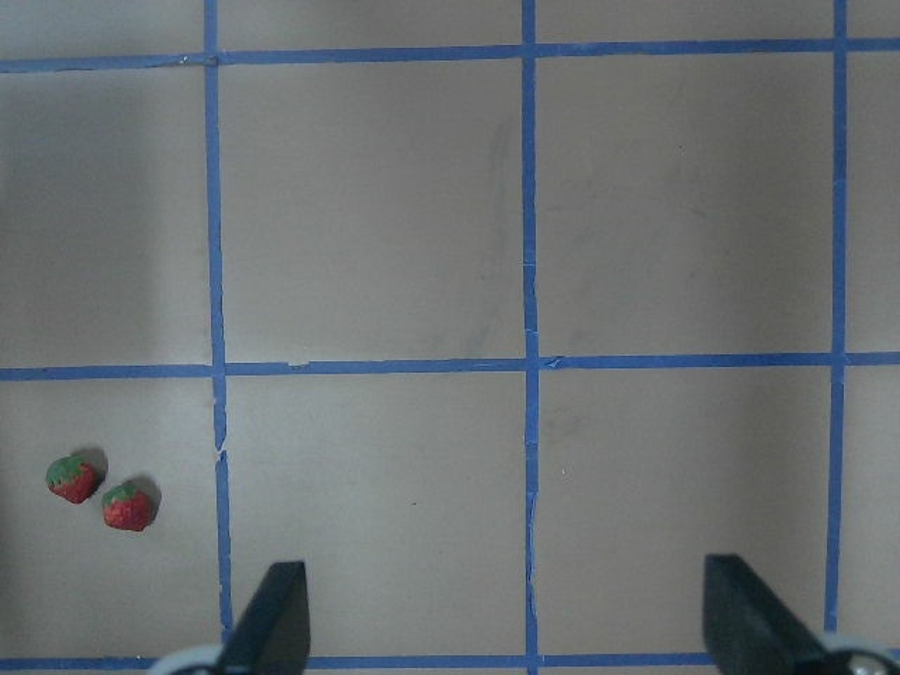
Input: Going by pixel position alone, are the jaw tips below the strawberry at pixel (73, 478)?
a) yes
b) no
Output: a
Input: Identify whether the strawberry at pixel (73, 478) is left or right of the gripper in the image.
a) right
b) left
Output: b
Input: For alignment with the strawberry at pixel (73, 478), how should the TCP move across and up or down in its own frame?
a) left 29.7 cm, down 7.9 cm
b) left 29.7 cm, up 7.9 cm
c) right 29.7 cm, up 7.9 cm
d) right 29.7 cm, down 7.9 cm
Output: a
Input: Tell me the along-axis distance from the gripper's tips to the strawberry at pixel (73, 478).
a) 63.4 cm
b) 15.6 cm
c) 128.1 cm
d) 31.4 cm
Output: d
